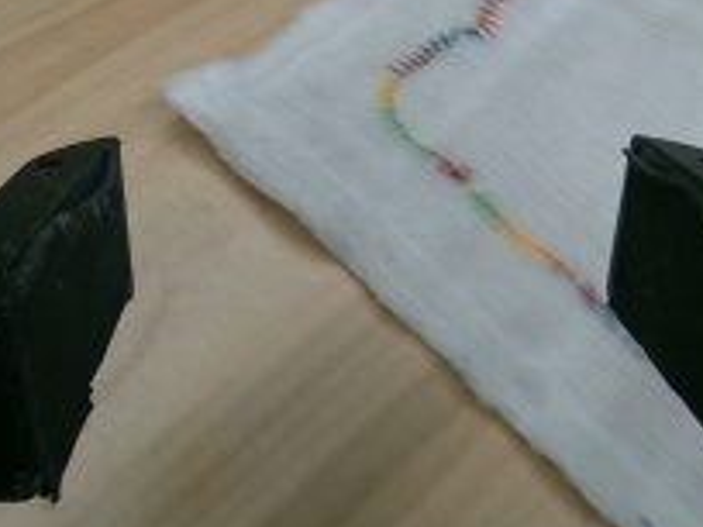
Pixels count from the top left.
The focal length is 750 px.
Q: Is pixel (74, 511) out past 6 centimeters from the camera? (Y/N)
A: Y.
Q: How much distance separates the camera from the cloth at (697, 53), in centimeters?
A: Approximately 18.0 centimeters.
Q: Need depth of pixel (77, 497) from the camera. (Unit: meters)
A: Approximately 0.120 meters.
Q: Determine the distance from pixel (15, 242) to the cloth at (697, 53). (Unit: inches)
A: Approximately 6.5 inches.
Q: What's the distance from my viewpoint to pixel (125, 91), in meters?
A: Approximately 0.156 meters.
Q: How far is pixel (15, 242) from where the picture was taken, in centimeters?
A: Approximately 7.4 centimeters.
